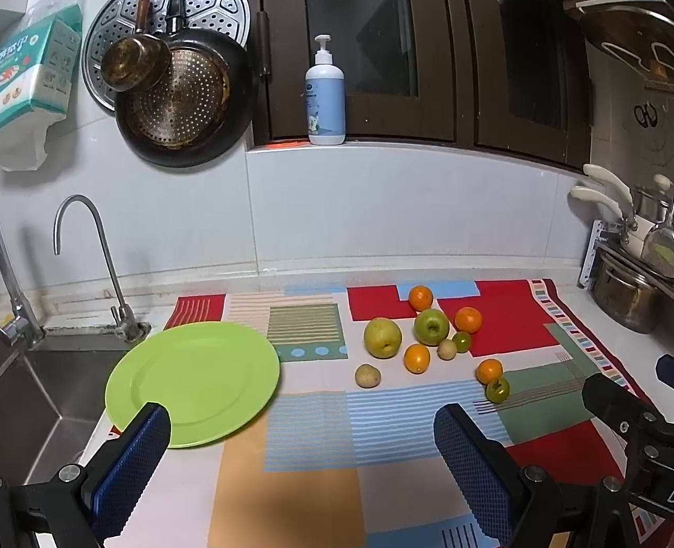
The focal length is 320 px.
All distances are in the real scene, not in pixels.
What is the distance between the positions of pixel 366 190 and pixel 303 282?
0.607ft

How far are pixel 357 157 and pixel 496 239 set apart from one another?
1.009 feet

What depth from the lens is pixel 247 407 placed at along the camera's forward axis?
299 millimetres

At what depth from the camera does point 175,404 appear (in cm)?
30.7

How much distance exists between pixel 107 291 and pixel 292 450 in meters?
0.482

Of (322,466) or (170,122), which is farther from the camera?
(170,122)

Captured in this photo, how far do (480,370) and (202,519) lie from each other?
0.337 m

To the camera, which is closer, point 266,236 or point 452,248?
point 266,236

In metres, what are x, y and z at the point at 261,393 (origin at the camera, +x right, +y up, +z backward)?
(-0.080, -0.126, -0.316)

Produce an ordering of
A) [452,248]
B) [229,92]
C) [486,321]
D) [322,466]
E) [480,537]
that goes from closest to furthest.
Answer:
[480,537] < [322,466] < [229,92] < [486,321] < [452,248]

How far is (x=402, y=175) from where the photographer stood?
1.635ft

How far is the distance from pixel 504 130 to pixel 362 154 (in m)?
0.323

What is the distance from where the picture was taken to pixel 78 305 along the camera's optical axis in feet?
1.628

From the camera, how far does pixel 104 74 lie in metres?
0.283

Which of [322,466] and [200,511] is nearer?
[200,511]

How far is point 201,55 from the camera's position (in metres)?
0.340

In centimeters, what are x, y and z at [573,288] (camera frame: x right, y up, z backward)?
(55.1, -1.3, -59.7)

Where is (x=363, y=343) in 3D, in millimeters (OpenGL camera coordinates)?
(37, -93, -428)

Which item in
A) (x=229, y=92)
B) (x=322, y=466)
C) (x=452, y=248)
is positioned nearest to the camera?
(x=322, y=466)

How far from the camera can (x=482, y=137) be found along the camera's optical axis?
543 millimetres

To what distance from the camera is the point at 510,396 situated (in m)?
0.326

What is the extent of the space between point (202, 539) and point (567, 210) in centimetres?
79.8

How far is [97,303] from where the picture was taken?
1.642 feet
